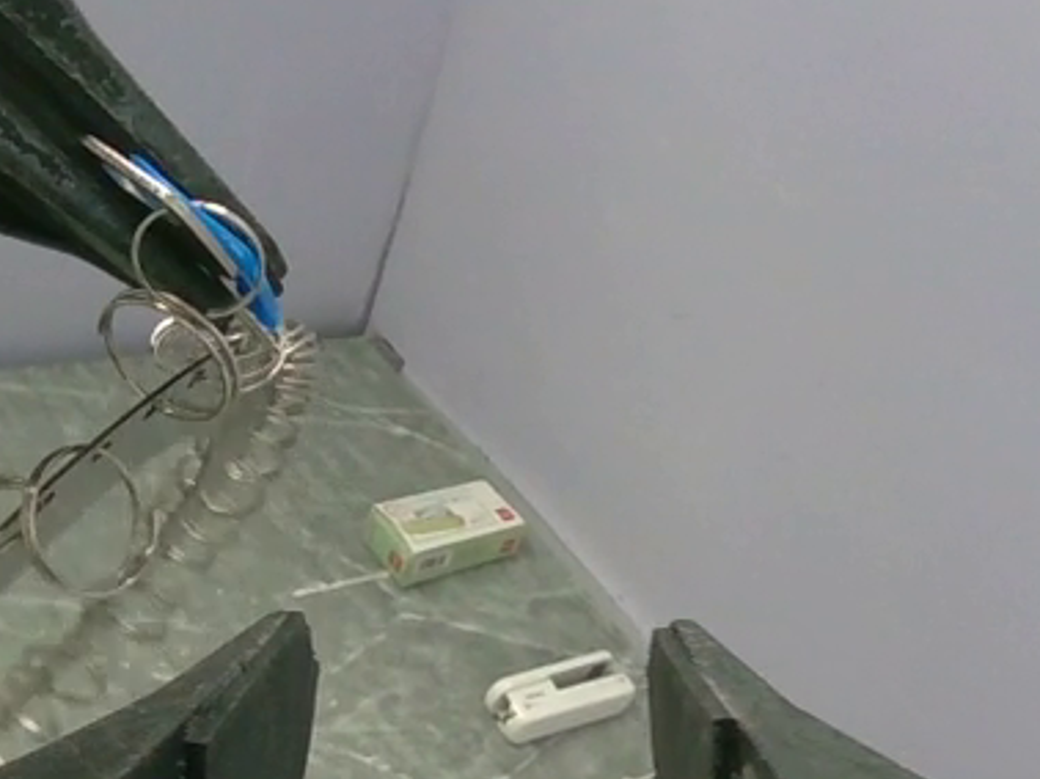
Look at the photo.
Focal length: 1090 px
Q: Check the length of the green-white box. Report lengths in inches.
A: The actual length of the green-white box is close to 4.6 inches.
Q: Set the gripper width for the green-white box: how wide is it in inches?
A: The true width of the green-white box is 2.6 inches.
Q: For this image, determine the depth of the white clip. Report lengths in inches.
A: The white clip sits 27.9 inches from the camera.
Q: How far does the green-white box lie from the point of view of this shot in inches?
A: The range from the camera to the green-white box is 31.0 inches.
